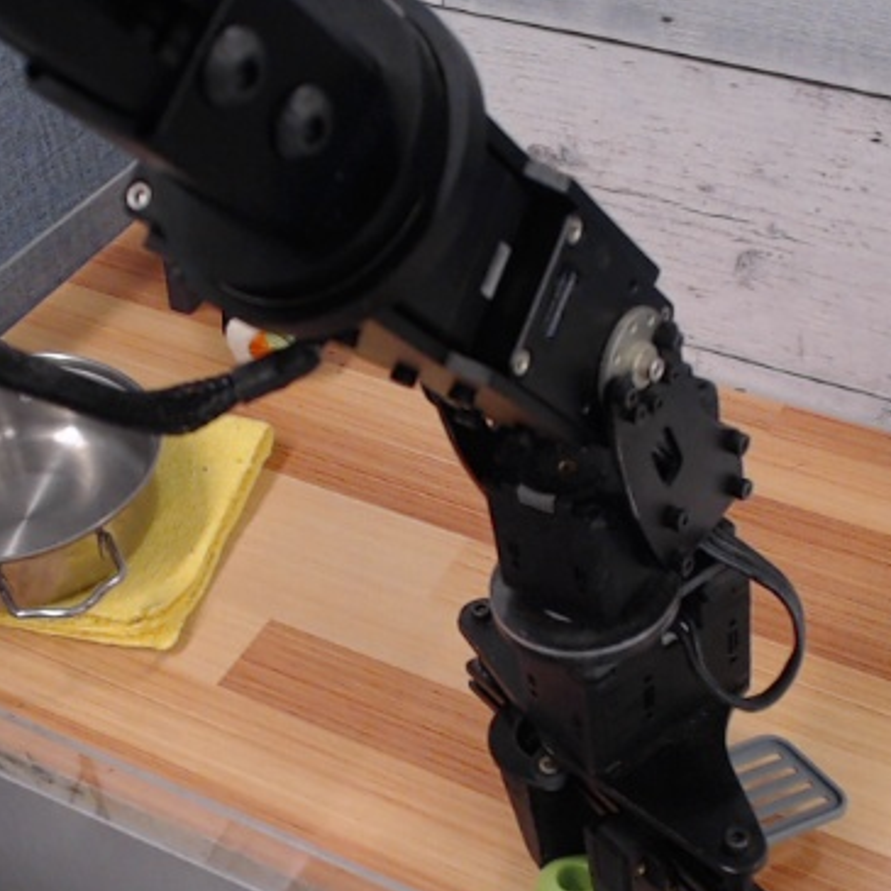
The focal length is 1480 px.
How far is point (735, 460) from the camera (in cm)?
29.6
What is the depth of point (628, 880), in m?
0.334
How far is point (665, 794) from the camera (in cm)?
32.3
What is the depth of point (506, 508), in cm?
28.8
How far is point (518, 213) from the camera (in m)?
0.224
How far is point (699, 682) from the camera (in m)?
0.329
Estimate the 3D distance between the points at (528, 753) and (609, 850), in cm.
3.5
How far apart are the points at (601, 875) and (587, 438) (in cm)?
13.4
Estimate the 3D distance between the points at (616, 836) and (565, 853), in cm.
5.8
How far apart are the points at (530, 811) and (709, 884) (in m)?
0.058
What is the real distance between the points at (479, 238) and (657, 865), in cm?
17.0
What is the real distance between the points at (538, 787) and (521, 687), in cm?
3.1
